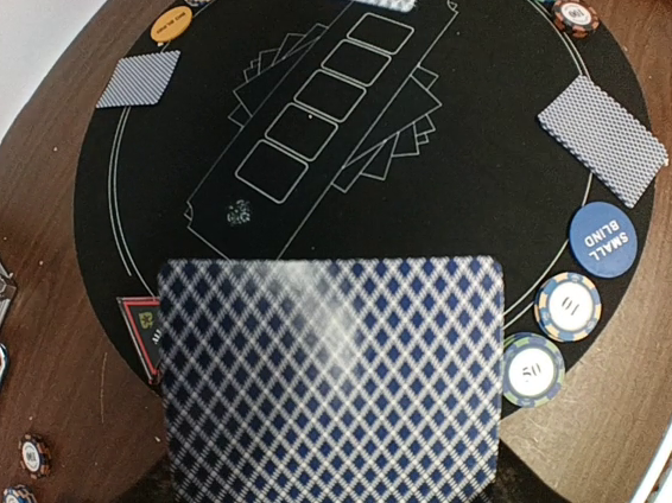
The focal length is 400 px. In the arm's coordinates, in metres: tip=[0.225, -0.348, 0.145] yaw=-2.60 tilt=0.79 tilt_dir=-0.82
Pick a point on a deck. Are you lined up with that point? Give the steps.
Deck: at (331, 376)
Where the gripper would land if it went straight down: (340, 439)
Error right in the image ≈ 0.006 m, after correcting for the viewing angle (in raw pixels, the point is left of the landing spot)
Error up in the image ≈ 0.017 m
Image right, in the arm's axes = (cos(yaw), sin(yaw)) = (cos(-2.60), sin(-2.60)) = (-0.857, -0.516)
Image up, in the arm's axes = (-sin(yaw), cos(yaw)) = (0.516, -0.857)
Move = error right × image right + error up × image up = 0.006 × (-0.857, -0.516) + 0.017 × (0.516, -0.857) = (0.004, -0.018) m
Goal = tip + move = (0.225, -0.348) + (0.004, -0.018) = (0.229, -0.366) m
Distance to move = √(0.004² + (-0.018)²) = 0.018 m
Lined up (within 0.02 m)? 0.018 < 0.02, so yes
